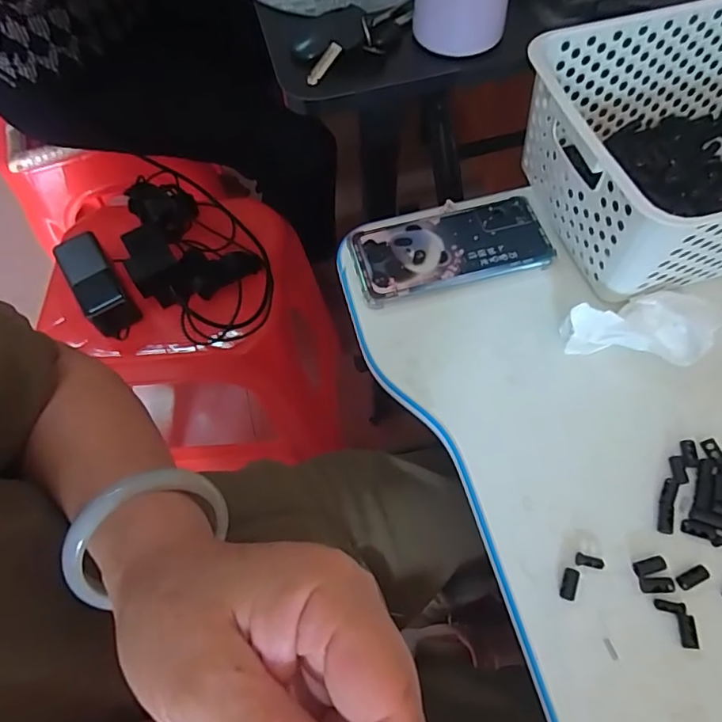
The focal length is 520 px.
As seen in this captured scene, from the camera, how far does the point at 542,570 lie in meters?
0.331

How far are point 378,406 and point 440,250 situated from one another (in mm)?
664

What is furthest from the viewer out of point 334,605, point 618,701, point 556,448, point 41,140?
point 41,140

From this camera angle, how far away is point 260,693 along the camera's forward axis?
0.142 metres

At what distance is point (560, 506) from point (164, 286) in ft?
1.663

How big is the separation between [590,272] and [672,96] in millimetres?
232

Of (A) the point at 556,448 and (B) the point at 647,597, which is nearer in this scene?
(B) the point at 647,597

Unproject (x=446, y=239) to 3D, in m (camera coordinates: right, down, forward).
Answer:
(0.074, -0.106, 0.449)

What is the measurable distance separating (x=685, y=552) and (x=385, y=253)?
30.8cm

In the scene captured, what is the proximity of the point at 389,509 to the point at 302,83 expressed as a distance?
36.7 cm

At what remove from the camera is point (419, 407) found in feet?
1.282

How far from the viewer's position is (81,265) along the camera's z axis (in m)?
0.654

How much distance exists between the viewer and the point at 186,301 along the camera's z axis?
0.634 meters

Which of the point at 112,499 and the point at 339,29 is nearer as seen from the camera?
the point at 112,499

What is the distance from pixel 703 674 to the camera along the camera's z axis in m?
0.304

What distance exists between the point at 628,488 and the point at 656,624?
8.3cm

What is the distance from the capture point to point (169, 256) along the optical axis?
2.212 ft

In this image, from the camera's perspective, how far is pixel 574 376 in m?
0.396

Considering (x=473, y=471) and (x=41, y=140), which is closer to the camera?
(x=473, y=471)

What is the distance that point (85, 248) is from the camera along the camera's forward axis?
0.665m

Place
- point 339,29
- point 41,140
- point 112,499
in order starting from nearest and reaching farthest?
point 112,499 → point 339,29 → point 41,140

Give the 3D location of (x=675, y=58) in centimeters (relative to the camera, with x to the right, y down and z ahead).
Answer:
(28.6, -27.4, 46.8)

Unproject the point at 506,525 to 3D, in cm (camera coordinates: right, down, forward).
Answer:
(9.8, 11.1, 34.7)
